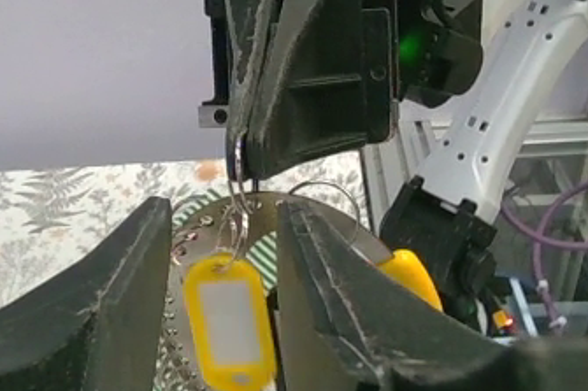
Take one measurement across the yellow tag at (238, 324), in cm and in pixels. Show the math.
Actual size: about 2.1 cm
Edge pixels: (191, 331), (267, 320)
Apparent size = sqrt((267 - 191)^2 + (331 - 320)^2) = 77 px
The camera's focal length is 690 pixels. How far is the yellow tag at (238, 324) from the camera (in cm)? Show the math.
Depth = focal length * actual size / apparent size = 690 * 2.1 / 77 = 18.8 cm
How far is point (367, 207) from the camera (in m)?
0.77
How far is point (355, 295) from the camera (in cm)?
9.0
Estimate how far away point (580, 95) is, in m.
0.84
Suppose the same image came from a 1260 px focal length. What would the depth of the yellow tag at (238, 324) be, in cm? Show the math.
Depth = focal length * actual size / apparent size = 1260 * 2.1 / 77 = 34.4 cm
